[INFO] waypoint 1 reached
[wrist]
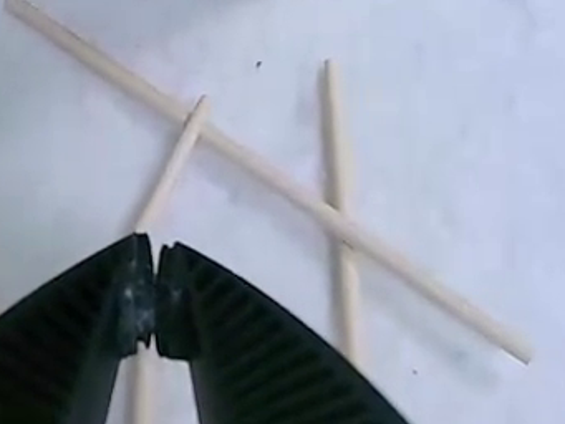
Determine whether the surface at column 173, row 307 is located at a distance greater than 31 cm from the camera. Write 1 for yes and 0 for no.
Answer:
0
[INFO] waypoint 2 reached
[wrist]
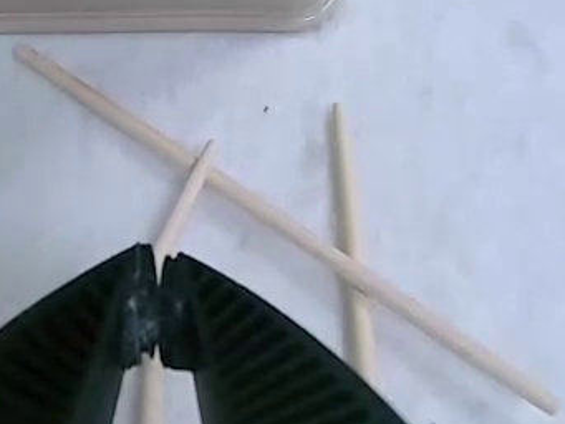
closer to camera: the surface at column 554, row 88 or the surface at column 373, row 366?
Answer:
surface at column 373, row 366
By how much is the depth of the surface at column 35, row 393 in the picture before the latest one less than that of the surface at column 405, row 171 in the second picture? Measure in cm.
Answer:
13.7
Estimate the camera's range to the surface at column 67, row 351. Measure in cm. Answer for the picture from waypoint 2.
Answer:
10.4
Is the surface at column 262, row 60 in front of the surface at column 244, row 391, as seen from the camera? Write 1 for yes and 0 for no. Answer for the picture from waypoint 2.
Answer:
0
